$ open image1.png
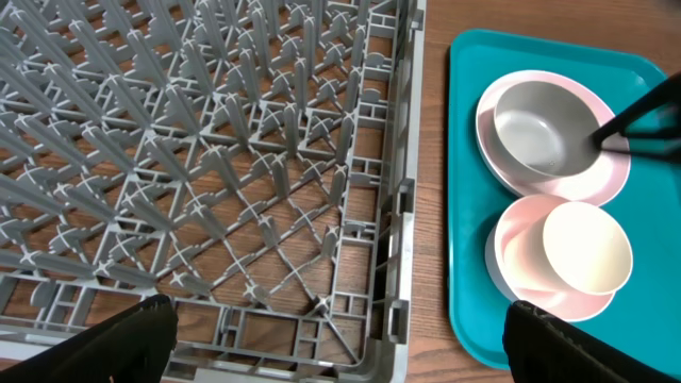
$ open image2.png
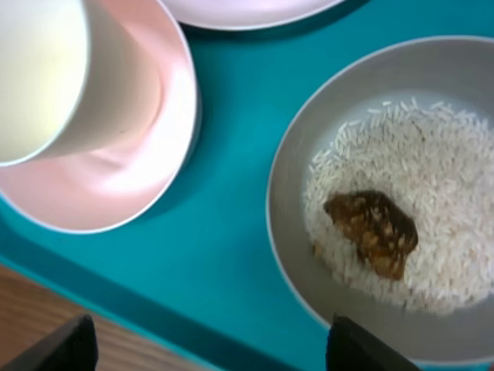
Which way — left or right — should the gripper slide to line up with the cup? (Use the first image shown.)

right

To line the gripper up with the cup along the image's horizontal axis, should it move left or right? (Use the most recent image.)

left

